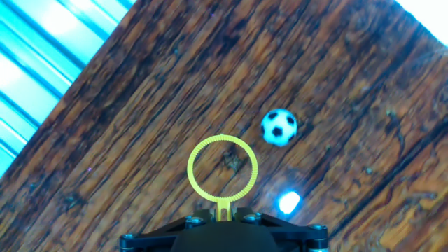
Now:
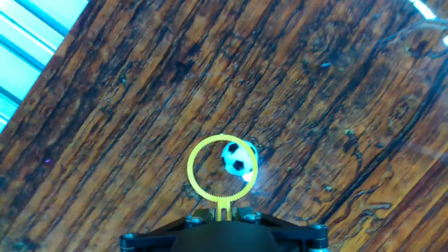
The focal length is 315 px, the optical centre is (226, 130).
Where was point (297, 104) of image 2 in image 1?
[338, 81]
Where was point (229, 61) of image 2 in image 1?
[272, 37]
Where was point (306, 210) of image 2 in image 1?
[345, 191]
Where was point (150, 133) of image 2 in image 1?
[195, 101]
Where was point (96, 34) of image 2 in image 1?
[156, 9]
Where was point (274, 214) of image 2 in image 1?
[310, 193]
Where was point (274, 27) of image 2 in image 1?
[318, 6]
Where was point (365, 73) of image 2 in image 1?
[407, 54]
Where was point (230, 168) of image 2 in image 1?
[269, 135]
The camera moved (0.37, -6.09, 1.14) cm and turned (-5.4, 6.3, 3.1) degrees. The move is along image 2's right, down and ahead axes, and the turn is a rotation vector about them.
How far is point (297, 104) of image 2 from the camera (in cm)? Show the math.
Match in image 1: (338, 81)
Lens distortion: small
Corrected for the turn = (338, 81) rotated by (5.4, -6.3, -3.1) degrees = (299, 47)
Shift in y = 47 - 104 = -57 px
Pixels from centre = 47 - 130 = -83 px
Depth = (focal length × move down - pixels from centre × move ahead) / shift = (315 × (-6.09) - (-83) × 1.14) / (-57) = (-1918.35 - (-94.62)) / (-57) = -1823.73 / (-57) = 32.0 cm
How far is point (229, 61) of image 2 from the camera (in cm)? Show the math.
Match in image 1: (272, 37)
Lens distortion: small
Corrected for the turn = (272, 37) rotated by (5.4, -6.3, -3.1) degrees = (232, 3)
Shift in y = 3 - 61 = -58 px
Pixels from centre = 3 - 130 = -127 px
Depth = (focal length × move down - pixels from centre × move ahead) / shift = (315 × (-6.09) - (-127) × 1.14) / (-58) = (-1918.35 - (-144.78)) / (-58) = -1773.57 / (-58) = 30.6 cm
